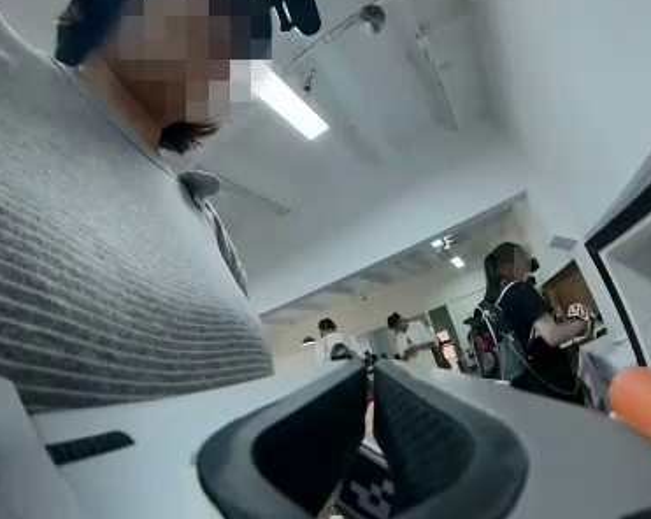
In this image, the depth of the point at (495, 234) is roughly 11.3 feet.
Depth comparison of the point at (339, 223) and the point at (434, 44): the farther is the point at (339, 223).
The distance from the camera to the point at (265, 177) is 9.3 feet.
